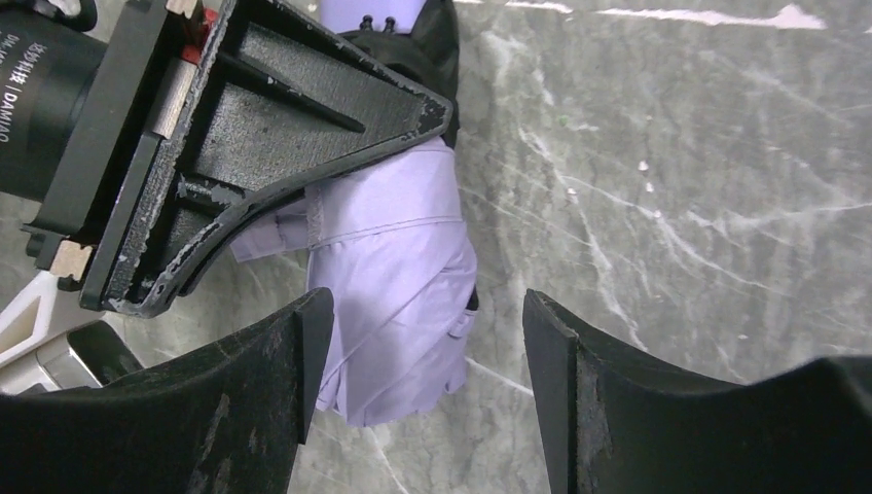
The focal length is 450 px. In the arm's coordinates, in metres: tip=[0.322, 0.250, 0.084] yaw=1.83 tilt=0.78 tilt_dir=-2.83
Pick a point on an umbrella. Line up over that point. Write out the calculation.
Umbrella: at (396, 257)
Going straight down, the gripper lands at: (430, 293)
Offset right in the picture ~ -0.012 m
Offset up in the picture ~ 0.013 m
Picture right, in the arm's axes = (cos(yaw), sin(yaw)) = (cos(1.83), sin(1.83)) = (-0.256, 0.967)
Picture up, in the arm's axes = (-sin(yaw), cos(yaw)) = (-0.967, -0.256)
Move = offset right * picture right + offset up * picture up = -0.012 * (-0.256, 0.967) + 0.013 * (-0.967, -0.256) = (-0.009, -0.015) m
New position = tip + move = (0.322, 0.250) + (-0.009, -0.015) = (0.313, 0.235) m
Distance to move = sqrt((-0.009)**2 + (-0.015)**2) = 0.017 m
Lined up already (within 0.02 m)? 0.017 < 0.02, so yes
